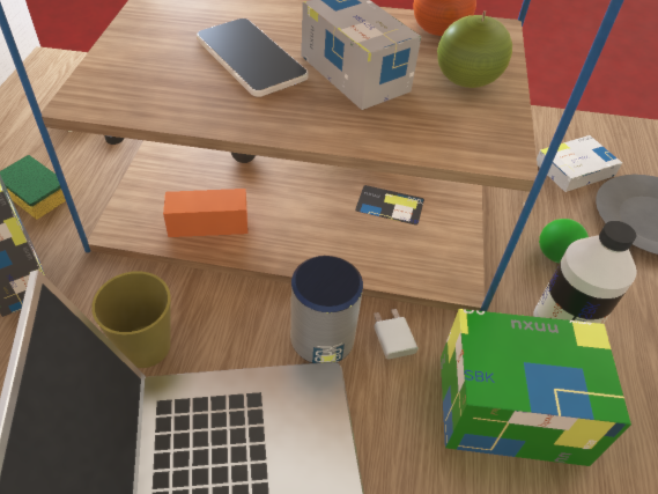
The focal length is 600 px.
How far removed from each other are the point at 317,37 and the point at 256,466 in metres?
0.452

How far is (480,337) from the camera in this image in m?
0.601

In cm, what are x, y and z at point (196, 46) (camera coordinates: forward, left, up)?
(70.7, 15.9, 24.0)

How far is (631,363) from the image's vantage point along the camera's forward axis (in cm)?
70.8

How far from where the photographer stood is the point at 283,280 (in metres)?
0.749

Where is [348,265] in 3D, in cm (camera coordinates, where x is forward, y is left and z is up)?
(63.4, -2.0, -1.9)

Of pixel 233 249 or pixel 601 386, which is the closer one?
pixel 601 386

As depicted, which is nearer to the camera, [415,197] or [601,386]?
[601,386]

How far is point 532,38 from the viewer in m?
2.641

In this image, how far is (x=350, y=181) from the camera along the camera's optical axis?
2.831ft

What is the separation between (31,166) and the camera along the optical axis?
0.823 metres

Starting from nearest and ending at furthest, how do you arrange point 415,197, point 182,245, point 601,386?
1. point 601,386
2. point 182,245
3. point 415,197

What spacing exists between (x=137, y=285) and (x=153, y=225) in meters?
0.155

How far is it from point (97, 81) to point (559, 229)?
1.890 feet

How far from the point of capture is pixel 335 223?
80.6 centimetres

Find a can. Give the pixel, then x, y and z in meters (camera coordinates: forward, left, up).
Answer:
(325, 308), at (0.598, 0.004, -0.061)

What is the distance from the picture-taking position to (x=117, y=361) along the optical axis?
0.586 m

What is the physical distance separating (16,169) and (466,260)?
630 mm
